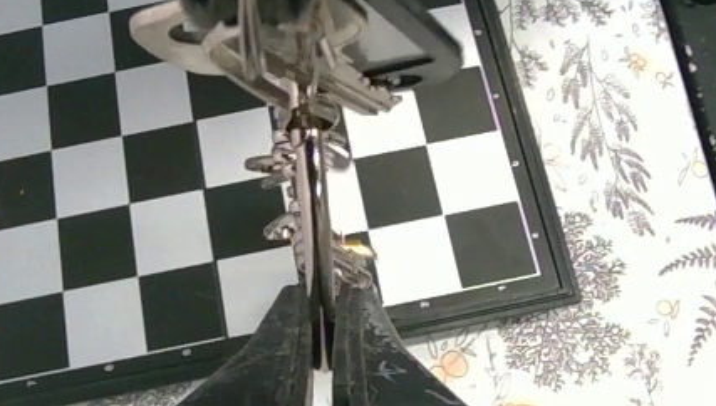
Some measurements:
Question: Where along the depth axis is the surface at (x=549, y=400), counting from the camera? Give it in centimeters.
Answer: Roughly 32.7 cm

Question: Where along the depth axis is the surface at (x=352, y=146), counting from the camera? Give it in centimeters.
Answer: Roughly 34.4 cm

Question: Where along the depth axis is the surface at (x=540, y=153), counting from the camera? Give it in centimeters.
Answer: Roughly 34.1 cm

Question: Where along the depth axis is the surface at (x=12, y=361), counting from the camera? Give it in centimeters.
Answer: Roughly 31.9 cm

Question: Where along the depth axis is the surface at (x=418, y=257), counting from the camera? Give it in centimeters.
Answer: Roughly 32.8 cm

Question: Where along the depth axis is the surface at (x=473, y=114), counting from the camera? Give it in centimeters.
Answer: Roughly 34.8 cm

